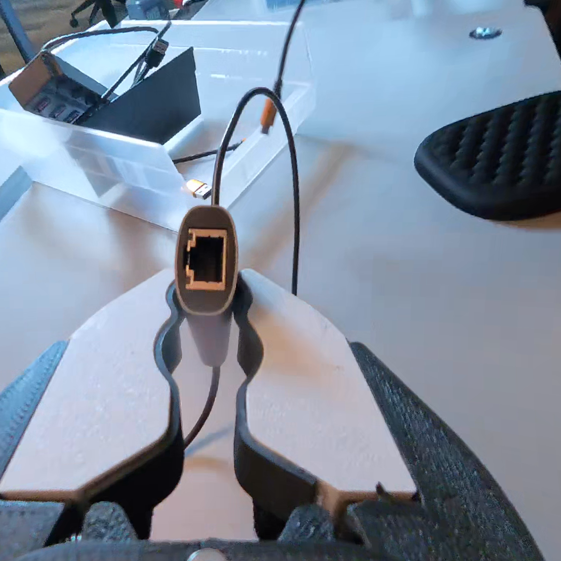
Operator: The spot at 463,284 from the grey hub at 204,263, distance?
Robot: 254 millimeters
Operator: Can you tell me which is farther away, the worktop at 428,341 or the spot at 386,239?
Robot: the spot at 386,239
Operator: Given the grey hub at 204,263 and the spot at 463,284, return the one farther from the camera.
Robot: the spot at 463,284
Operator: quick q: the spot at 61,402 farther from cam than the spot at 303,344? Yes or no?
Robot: no
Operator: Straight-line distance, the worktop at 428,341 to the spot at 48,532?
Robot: 261 millimeters
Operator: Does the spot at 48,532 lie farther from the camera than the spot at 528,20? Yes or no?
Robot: no
